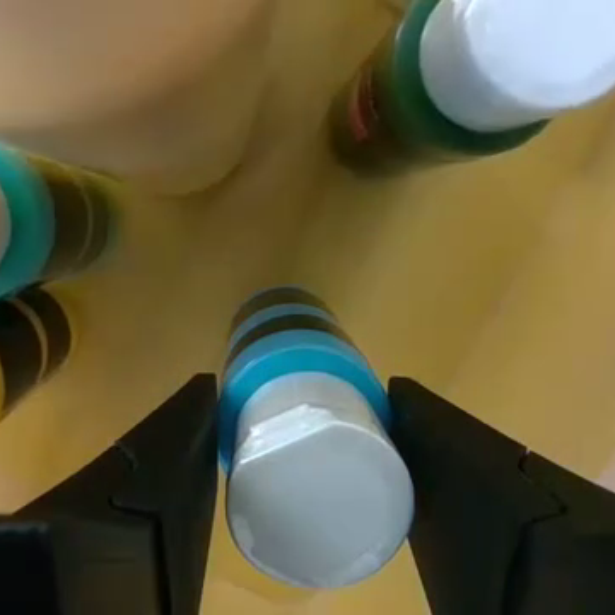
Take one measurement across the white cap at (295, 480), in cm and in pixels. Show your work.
Real size ≈ 2.4 cm
Edge pixels: (229, 480), (409, 480)
Size in the image = 409 − 229 = 180 px
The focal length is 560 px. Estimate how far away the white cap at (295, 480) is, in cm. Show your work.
Depth = focal length × real size ÷ size in the image = 560 × 2.4 ÷ 180 = 7.5 cm
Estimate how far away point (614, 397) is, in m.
0.193
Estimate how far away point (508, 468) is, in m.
0.067
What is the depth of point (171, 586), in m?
0.067
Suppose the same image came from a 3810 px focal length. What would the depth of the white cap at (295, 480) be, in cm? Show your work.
Depth = focal length × real size ÷ size in the image = 3810 × 2.4 ÷ 180 = 50.8 cm
